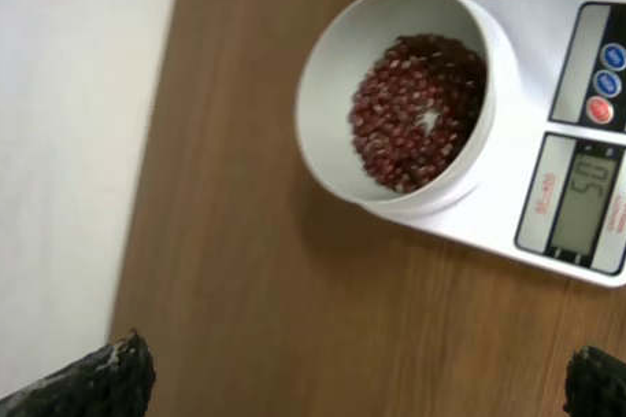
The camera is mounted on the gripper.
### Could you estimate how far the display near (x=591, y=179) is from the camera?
23.8 centimetres, roughly.

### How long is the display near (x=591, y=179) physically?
Somewhere around 5.2 centimetres.

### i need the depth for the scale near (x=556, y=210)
Somewhere near 24.4 centimetres.

